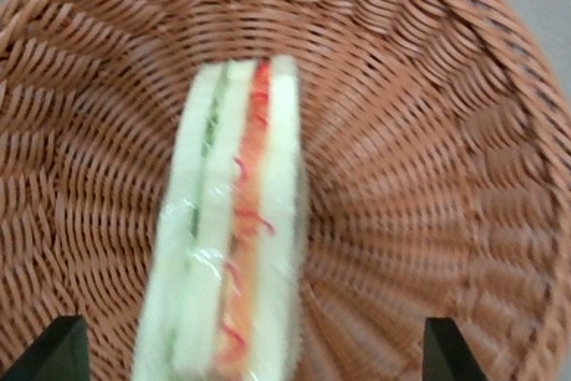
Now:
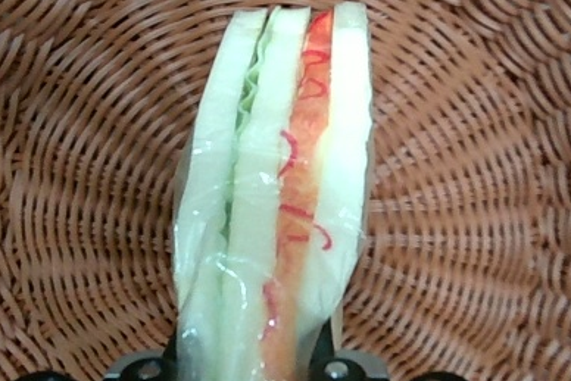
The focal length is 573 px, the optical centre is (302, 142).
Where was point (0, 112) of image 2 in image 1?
[42, 148]
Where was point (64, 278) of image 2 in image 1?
[101, 271]
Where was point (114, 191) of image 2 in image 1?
[132, 202]
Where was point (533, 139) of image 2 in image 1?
[457, 133]
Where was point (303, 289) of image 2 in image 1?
[257, 263]
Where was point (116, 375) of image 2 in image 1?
on the gripper
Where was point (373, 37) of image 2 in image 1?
[320, 65]
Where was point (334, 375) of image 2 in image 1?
on the gripper
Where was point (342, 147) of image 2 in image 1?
[284, 161]
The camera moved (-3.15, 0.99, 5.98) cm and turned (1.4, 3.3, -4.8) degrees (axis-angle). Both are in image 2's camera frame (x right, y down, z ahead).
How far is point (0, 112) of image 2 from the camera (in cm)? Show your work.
Match in image 1: (42, 148)
Lens distortion: small
Without the rotation = (42, 148) rotated by (-1.4, -3.3, 4.8) degrees = (1, 139)
Shift in y = 139 - 112 = 27 px
Pixels from centre = 139 - 142 = -3 px
Depth = (focal length * move down - pixels from centre * move ahead) / shift = (573 * 0.99 - (-3) * 5.98) / 27 = (567.27 - (-17.94)) / 27 = 585.21 / 27 = 21.7 cm
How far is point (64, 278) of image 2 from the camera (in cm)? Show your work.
Match in image 1: (101, 271)
Lens distortion: small
Without the rotation = (101, 271) rotated by (-1.4, -3.3, 4.8) degrees = (51, 270)
Shift in x = 51 - 64 = -13 px
Pixels from centre = 51 - 302 = -251 px
Depth = (focal length * move right - pixels from centre * move ahead) / shift = (573 * (-3.15) - (-251) * 5.98) / (-13) = (-1804.95 - (-1500.98)) / (-13) = -303.97 / (-13) = 23.4 cm
